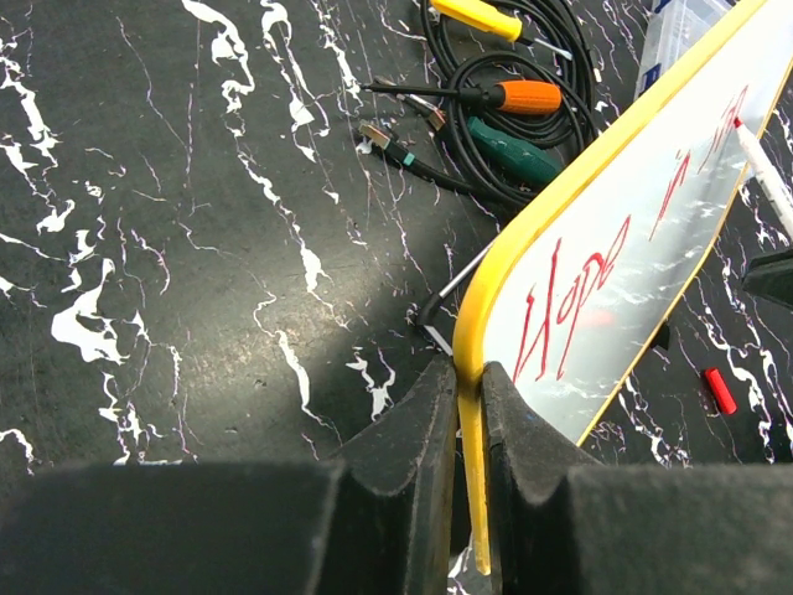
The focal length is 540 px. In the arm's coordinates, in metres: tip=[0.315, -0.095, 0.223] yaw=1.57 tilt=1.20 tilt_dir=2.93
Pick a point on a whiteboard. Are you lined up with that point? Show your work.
Whiteboard: pixel (592, 260)
Spot straight below the gripper: (310, 413)
Offset right in the image ≈ 0.047 m
Offset up in the image ≈ 0.039 m
Image right, in the arm's axes = (cos(yaw), sin(yaw)) = (cos(1.57), sin(1.57)) = (0.001, 1.000)
Image up, in the arm's axes = (-sin(yaw), cos(yaw)) = (-1.000, 0.001)
Move = offset right × image right + offset up × image up = 0.047 × (0.001, 1.000) + 0.039 × (-1.000, 0.001) = (-0.039, 0.047) m
Goal = tip + move = (0.315, -0.095) + (-0.039, 0.047) = (0.276, -0.048) m
Distance to move = √((-0.039)² + 0.047²) = 0.061 m
Lined up (within 0.02 m)? 0.061 ≥ 0.02, so no
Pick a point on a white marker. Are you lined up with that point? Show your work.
White marker: pixel (776, 191)
Spot straight below the gripper: (310, 413)
Offset right in the image ≈ 0.198 m
Offset up in the image ≈ 0.112 m
Image right, in the arm's axes = (cos(yaw), sin(yaw)) = (cos(1.57), sin(1.57)) = (0.001, 1.000)
Image up, in the arm's axes = (-sin(yaw), cos(yaw)) = (-1.000, 0.001)
Move = offset right × image right + offset up × image up = 0.198 × (0.001, 1.000) + 0.112 × (-1.000, 0.001) = (-0.112, 0.198) m
Goal = tip + move = (0.315, -0.095) + (-0.112, 0.198) = (0.203, 0.103) m
Distance to move = √((-0.112)² + 0.198²) = 0.227 m
Lined up (within 0.02 m)? 0.227 ≥ 0.02, so no
